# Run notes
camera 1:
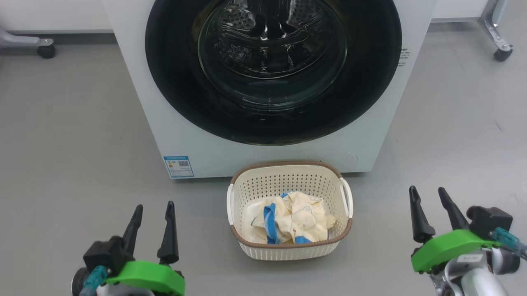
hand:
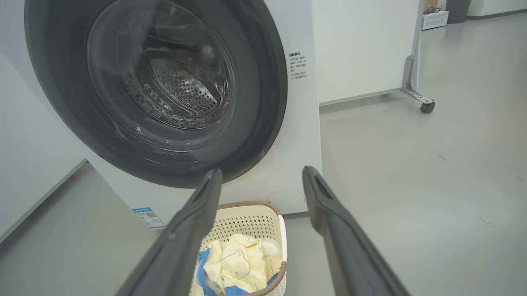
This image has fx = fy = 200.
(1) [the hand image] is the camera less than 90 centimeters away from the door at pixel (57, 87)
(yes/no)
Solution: yes
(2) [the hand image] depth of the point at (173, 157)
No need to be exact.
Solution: 48 centimeters
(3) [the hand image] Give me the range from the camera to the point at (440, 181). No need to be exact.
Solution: 63 centimeters
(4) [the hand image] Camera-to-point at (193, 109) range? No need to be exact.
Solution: 47 centimeters
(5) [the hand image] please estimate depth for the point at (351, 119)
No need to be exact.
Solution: 104 centimeters
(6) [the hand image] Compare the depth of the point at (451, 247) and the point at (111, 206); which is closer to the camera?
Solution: the point at (451, 247)
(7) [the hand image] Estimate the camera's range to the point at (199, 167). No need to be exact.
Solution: 47 centimeters
